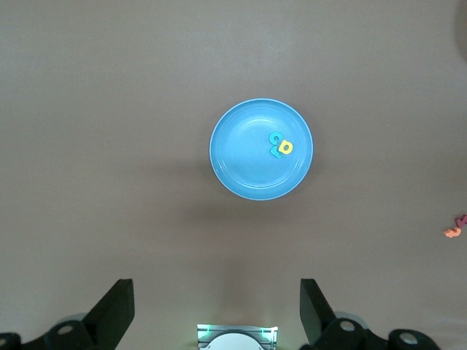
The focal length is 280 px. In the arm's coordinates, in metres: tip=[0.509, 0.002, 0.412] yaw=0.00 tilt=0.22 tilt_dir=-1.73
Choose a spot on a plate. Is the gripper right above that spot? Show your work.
Plate: at (241, 164)
Going straight down, the gripper lands at: (237, 146)
Offset right in the image ≈ 0.007 m
Offset up in the image ≈ -0.036 m
Image right, in the arm's axes = (cos(yaw), sin(yaw)) = (cos(0.00), sin(0.00)) = (1.000, 0.000)
Image up, in the arm's axes = (-sin(yaw), cos(yaw)) = (0.000, 1.000)
Move = offset right · image right + offset up · image up = 0.007 · (1.000, 0.000) + (-0.036) · (0.000, 1.000) = (0.007, -0.036) m
Goal = tip + move = (0.509, 0.002) + (0.007, -0.036) = (0.516, -0.034) m
Length of the move = √(0.007² + (-0.036)²) = 0.037 m
Lined up (within 0.02 m)? 0.037 ≥ 0.02, so no
